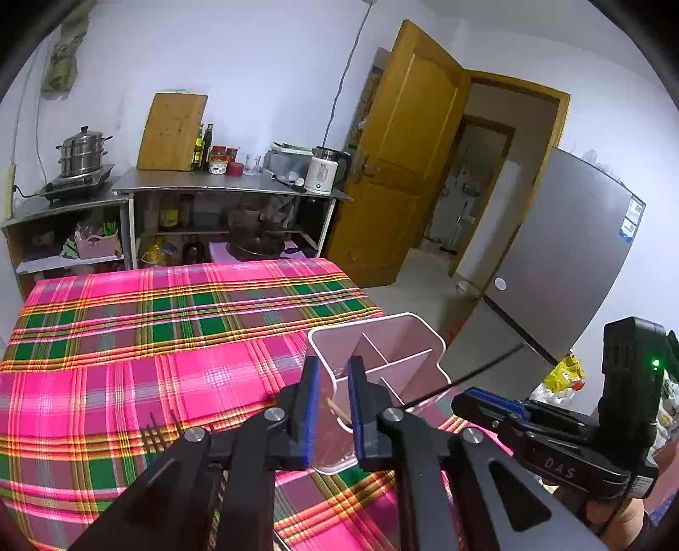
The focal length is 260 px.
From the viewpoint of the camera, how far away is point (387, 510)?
21.6 centimetres

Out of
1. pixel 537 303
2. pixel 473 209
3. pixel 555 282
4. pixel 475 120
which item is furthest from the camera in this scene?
pixel 473 209

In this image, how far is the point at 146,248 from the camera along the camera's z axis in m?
1.150

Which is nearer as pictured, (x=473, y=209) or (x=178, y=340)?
(x=178, y=340)

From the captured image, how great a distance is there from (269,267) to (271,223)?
1.014m

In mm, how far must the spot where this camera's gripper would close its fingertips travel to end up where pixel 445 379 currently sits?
198

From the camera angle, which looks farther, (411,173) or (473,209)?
(473,209)

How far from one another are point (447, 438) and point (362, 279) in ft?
6.445

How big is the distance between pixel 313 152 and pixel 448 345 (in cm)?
156.5

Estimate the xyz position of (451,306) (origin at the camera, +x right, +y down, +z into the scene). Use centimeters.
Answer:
(108.9, 9.2, 231.5)

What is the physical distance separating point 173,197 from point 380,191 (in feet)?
4.071

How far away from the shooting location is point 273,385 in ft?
1.067

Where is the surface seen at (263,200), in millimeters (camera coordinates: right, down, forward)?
(-440, -581, 1457)

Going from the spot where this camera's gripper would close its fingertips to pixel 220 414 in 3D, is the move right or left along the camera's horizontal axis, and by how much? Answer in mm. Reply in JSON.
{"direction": "left", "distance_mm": 137}

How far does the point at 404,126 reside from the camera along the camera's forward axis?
1.331 meters

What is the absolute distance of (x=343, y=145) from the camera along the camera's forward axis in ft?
5.282

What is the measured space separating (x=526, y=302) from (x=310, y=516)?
3.599 feet

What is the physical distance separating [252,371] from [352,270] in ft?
5.174

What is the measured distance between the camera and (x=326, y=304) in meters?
0.517

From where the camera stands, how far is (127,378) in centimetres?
24.5

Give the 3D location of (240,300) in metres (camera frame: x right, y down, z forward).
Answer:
(-0.174, 0.007, 0.453)

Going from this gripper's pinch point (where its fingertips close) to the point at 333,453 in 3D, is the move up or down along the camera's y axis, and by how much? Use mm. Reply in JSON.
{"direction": "down", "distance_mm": 118}

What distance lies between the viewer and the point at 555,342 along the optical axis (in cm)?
77.7

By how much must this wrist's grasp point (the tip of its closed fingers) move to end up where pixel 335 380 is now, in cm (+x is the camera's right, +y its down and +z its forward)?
(-0.1, 3.0, 6.4)

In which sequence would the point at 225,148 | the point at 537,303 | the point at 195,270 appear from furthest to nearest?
the point at 225,148 → the point at 537,303 → the point at 195,270

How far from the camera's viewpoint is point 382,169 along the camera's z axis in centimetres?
145.8
